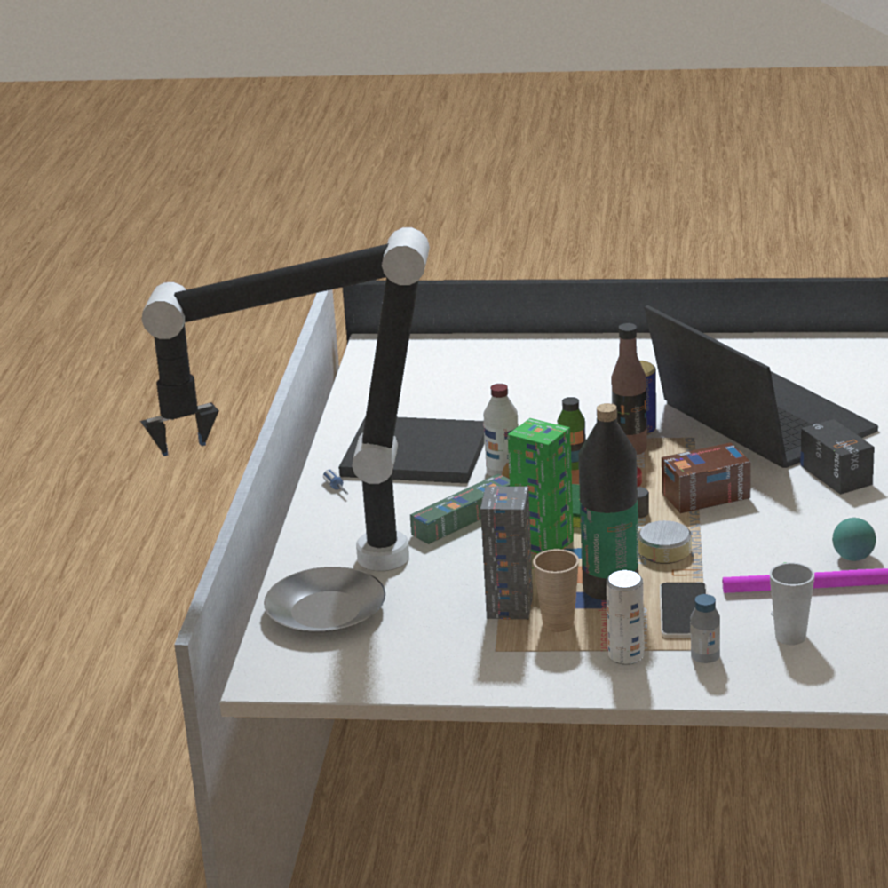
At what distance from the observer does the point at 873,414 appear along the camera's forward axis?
12.643 feet

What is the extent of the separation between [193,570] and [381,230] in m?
1.998

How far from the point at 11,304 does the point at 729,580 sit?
340.5 centimetres

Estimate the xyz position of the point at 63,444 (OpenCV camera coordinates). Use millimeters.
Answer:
(-951, 1, 5432)

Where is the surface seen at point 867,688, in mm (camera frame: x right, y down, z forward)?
(604, 349, 3104)

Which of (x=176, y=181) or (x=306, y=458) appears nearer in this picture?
(x=306, y=458)

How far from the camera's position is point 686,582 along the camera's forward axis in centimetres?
336.6

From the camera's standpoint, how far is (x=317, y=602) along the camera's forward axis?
338.8 centimetres

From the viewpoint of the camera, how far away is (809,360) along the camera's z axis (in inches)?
159.93

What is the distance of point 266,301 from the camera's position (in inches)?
129.25

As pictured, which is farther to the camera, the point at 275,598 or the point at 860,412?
the point at 860,412

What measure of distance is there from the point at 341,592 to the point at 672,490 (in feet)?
1.928

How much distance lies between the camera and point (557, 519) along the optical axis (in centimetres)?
345.1

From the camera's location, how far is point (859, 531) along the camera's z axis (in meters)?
3.376

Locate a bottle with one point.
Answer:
[607, 503]

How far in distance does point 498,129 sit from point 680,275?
1401 millimetres

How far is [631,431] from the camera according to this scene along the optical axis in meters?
3.741

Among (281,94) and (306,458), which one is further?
(281,94)
